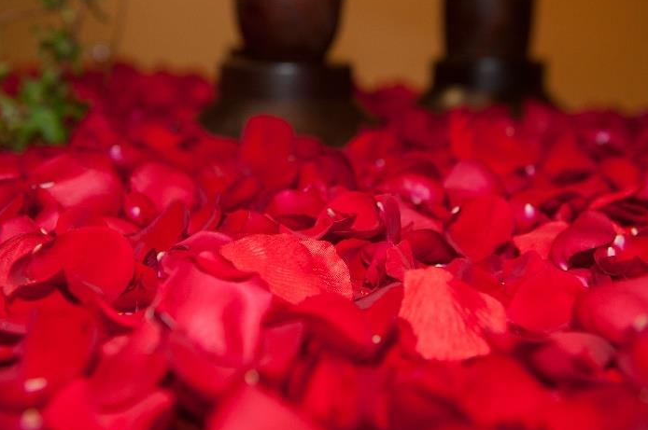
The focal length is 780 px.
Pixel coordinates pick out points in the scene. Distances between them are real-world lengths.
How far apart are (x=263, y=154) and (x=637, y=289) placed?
323 mm

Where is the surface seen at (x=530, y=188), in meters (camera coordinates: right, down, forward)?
(0.16, -0.02, 0.60)

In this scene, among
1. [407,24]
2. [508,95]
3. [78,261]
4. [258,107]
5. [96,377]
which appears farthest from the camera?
[407,24]

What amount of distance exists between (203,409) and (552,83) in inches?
58.7

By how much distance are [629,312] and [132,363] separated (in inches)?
9.2

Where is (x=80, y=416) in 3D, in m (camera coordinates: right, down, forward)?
(-0.10, 0.08, 0.32)

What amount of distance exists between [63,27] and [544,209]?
2.09ft

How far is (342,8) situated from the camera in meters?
0.88

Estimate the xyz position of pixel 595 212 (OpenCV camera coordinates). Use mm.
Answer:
(173, -2, 499)

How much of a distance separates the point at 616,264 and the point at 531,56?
716 millimetres

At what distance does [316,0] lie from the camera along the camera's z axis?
0.82m

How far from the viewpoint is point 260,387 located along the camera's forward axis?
1.07ft

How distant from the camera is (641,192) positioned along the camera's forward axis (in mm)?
547

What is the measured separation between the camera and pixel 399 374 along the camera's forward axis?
343 mm

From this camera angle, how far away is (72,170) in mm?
536

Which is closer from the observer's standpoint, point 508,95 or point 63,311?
point 63,311

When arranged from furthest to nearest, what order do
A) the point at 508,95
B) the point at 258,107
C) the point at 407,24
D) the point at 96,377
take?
the point at 407,24 > the point at 508,95 > the point at 258,107 > the point at 96,377

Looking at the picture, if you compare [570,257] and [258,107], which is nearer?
[570,257]

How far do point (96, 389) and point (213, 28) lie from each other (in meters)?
1.38

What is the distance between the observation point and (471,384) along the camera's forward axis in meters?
0.33

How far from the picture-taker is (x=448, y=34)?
1.07m

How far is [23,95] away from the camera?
82cm

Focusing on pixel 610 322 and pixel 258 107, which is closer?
pixel 610 322
